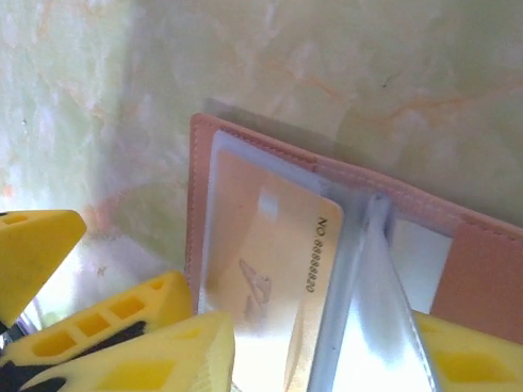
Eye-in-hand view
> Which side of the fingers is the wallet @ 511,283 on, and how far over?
Right: 4.8 cm.
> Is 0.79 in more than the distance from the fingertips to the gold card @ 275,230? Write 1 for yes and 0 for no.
0
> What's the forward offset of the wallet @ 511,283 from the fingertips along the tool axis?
0.6 cm.
